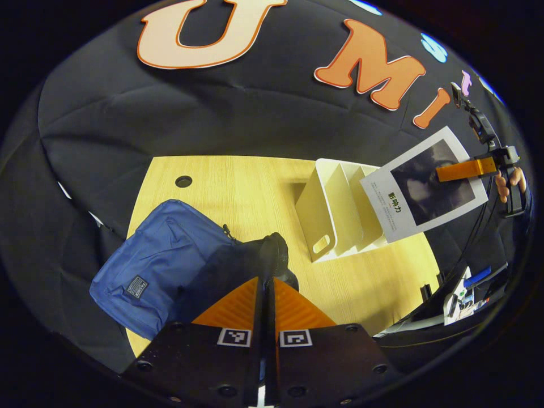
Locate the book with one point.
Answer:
(424,190)

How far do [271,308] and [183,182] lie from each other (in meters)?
0.576

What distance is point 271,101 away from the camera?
442 millimetres

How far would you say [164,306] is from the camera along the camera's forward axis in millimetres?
230

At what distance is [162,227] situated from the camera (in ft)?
1.045

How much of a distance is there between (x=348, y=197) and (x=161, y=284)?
0.504 m

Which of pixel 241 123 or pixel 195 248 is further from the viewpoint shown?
pixel 241 123

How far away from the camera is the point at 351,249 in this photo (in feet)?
1.739

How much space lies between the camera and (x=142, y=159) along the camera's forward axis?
54.2cm

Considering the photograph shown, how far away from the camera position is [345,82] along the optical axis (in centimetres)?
37.7

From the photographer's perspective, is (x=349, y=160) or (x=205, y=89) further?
(x=349, y=160)

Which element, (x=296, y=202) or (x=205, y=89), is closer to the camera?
(x=205, y=89)

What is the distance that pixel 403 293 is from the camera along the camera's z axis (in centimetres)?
46.8

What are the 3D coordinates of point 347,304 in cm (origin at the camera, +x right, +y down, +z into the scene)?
(22.7, 32.8, 42.2)

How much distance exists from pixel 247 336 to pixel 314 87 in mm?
571

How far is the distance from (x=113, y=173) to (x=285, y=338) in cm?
77.5

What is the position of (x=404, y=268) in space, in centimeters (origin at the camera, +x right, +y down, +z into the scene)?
(53.3, 28.6, 53.8)

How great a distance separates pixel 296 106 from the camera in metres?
0.471
